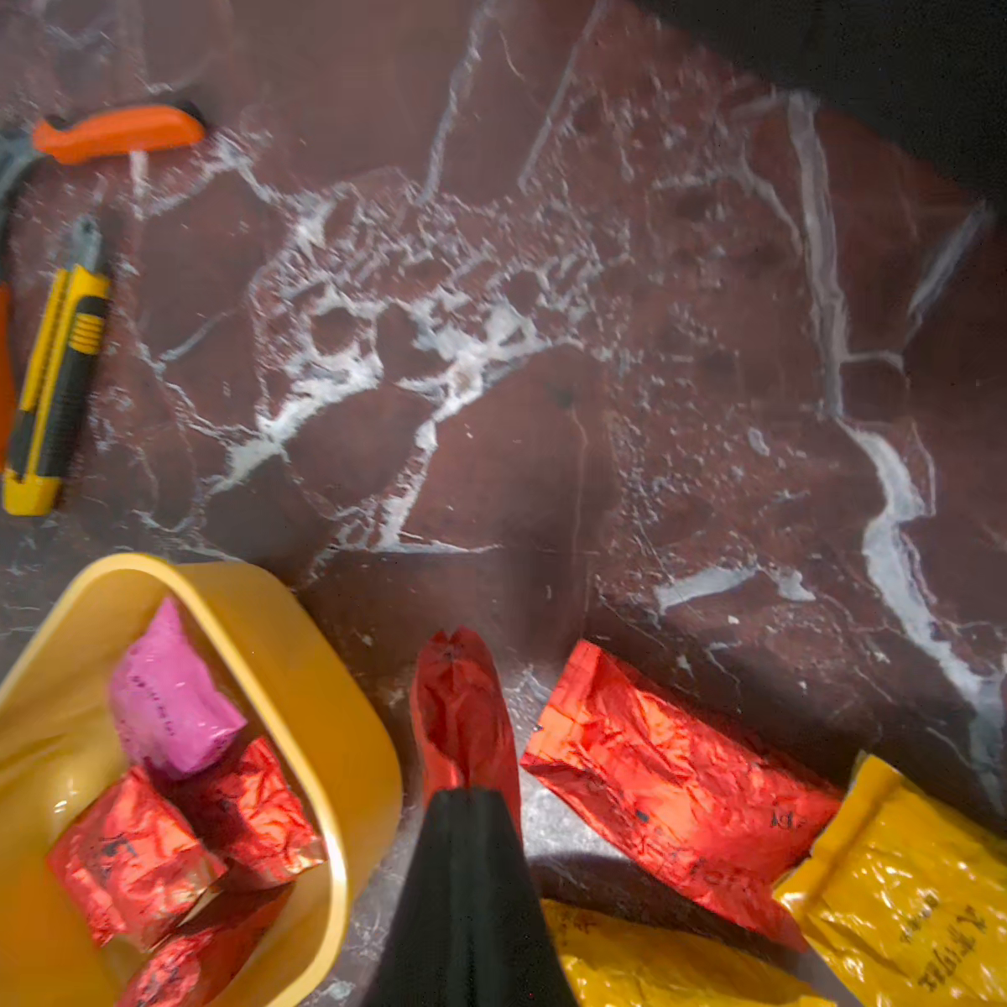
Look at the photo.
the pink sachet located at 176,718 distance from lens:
21 centimetres.
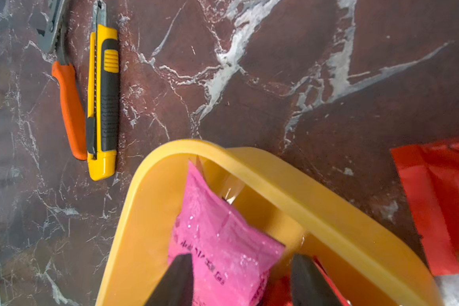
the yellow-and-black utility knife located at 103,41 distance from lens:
24 centimetres.
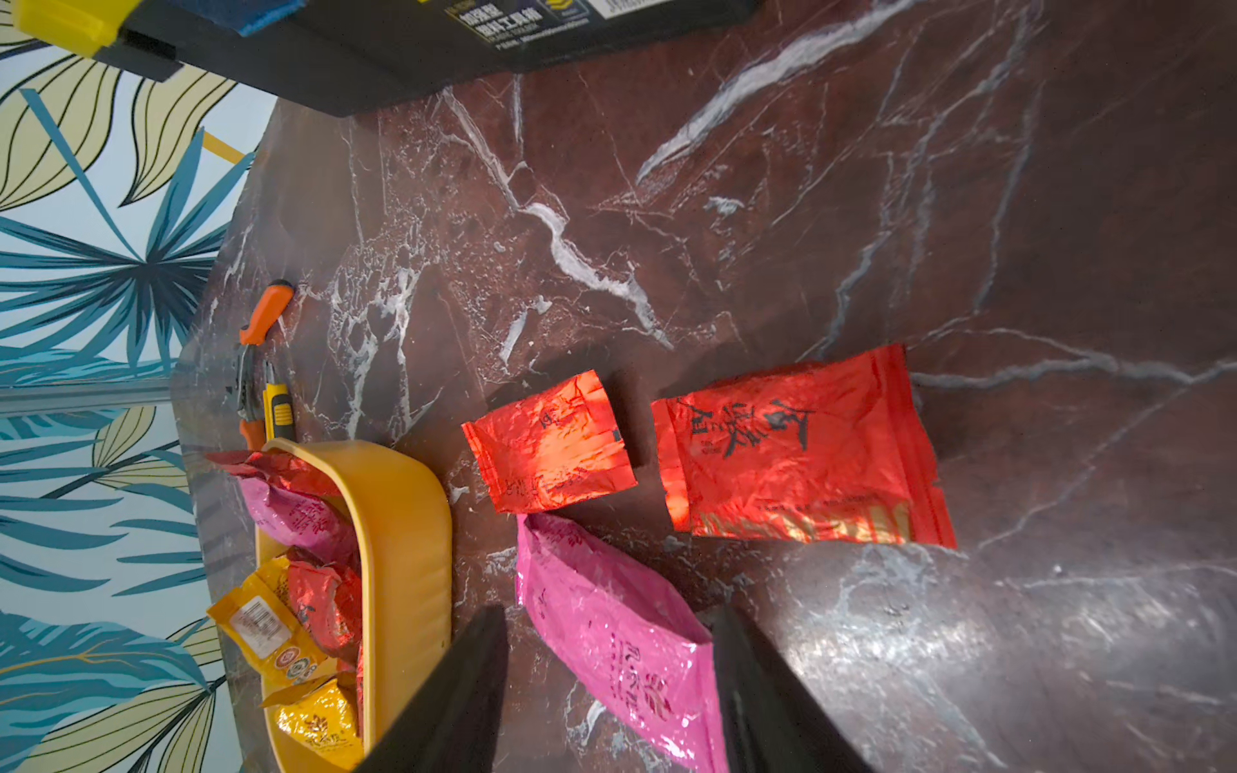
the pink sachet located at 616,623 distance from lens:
17 centimetres.
